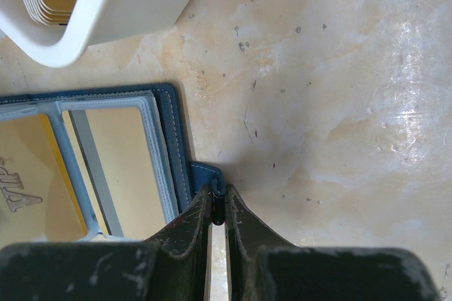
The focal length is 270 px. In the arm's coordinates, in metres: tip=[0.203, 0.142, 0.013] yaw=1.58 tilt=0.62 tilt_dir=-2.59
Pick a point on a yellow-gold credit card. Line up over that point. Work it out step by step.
Yellow-gold credit card: pixel (19, 200)
Spot straight below the gripper: (222, 187)
Error right in the picture ≈ -0.110 m
Error up in the picture ≈ -0.011 m
Picture right, in the arm's axes = (cos(yaw), sin(yaw)) = (cos(1.58), sin(1.58)) = (-0.009, 1.000)
Picture up, in the arm's axes = (-sin(yaw), cos(yaw)) = (-1.000, -0.009)
Move = error right * picture right + error up * picture up = -0.110 * (-0.009, 1.000) + (-0.011) * (-1.000, -0.009) = (0.012, -0.110) m
New position = tip + move = (0.203, 0.142) + (0.012, -0.110) = (0.215, 0.032) m
Distance to move = sqrt(0.012^2 + (-0.110)^2) = 0.111 m
Lined up before the move (within 0.02 m)? 0.111 >= 0.02, so no
